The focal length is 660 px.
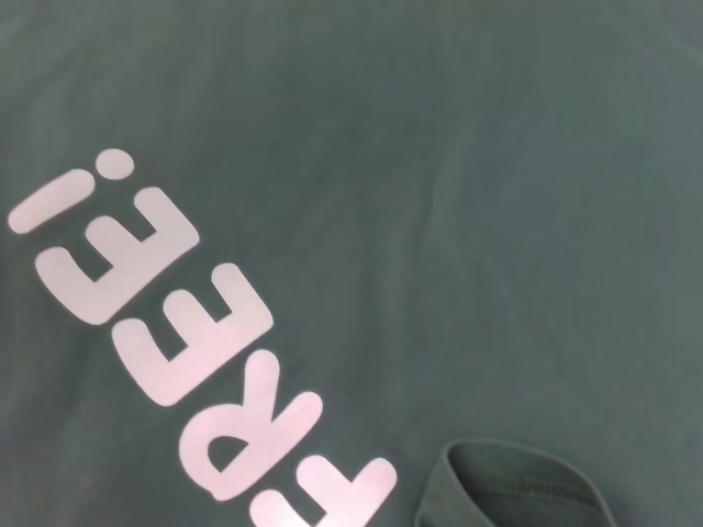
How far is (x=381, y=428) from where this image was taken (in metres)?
0.251

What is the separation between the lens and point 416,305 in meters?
0.269

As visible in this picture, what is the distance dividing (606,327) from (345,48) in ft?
0.551

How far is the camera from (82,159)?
26.8cm

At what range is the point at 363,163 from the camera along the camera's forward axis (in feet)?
0.941

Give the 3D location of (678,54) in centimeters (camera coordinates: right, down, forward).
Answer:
(15.8, -10.5, 33.2)

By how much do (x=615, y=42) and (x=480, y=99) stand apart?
80mm

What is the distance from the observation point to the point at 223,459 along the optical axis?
24.0cm

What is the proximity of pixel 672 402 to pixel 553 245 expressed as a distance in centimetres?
7.9

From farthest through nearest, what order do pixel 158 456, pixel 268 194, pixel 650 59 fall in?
pixel 650 59, pixel 268 194, pixel 158 456

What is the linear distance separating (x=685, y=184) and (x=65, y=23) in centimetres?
28.4

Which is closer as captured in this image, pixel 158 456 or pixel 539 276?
pixel 158 456

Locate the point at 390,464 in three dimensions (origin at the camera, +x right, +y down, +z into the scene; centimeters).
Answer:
(1.2, 7.4, 24.7)

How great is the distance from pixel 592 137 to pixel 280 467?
0.201m

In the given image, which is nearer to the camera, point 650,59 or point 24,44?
point 24,44

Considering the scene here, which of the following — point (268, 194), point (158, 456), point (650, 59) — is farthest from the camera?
point (650, 59)

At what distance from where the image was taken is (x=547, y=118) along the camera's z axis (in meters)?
0.309

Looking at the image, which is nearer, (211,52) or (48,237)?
(48,237)

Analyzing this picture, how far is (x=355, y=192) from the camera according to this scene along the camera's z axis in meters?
0.282

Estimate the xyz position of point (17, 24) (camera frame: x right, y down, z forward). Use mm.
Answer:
(-144, -102, 283)

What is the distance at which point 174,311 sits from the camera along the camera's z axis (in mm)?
253

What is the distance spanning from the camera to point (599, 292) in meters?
0.284

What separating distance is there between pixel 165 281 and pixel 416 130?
0.127 meters
